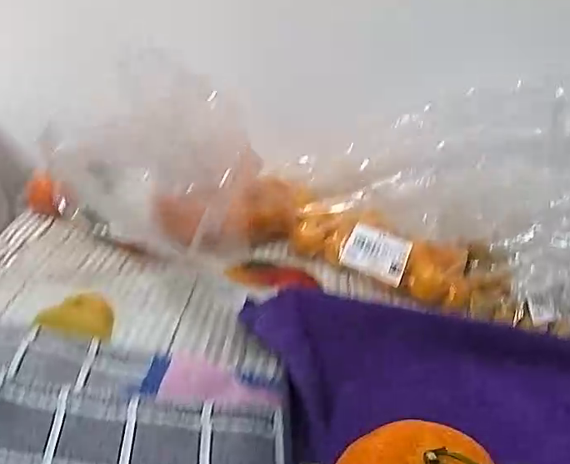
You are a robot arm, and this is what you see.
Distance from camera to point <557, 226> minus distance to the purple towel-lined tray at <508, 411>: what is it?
4.2 inches.
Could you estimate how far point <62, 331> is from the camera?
Roughly 11.9 inches from the viewpoint.
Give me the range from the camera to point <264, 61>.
Maybe 18.7 inches.
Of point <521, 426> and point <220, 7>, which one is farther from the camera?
Probably point <220, 7>.
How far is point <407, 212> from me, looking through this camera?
Roughly 17.4 inches from the viewpoint.
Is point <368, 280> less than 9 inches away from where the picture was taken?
no
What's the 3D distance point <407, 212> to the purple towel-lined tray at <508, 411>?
It comes to 7.6 inches.
